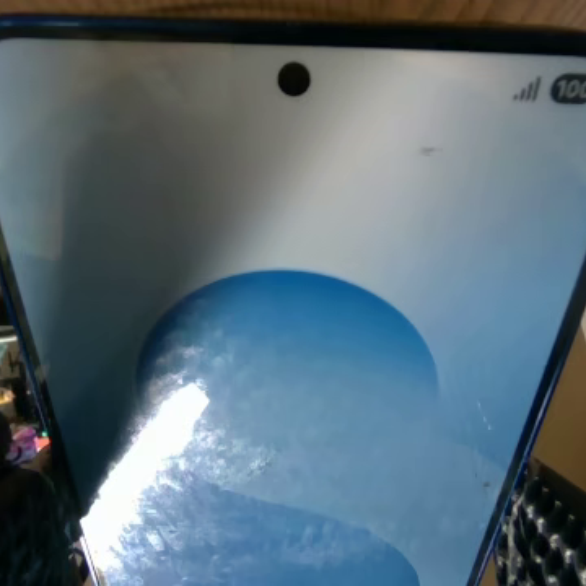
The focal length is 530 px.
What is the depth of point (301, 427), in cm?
8.5
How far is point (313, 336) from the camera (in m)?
0.078
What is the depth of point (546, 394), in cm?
7.9
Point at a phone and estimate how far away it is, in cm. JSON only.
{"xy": [298, 204], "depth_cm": 6.8}
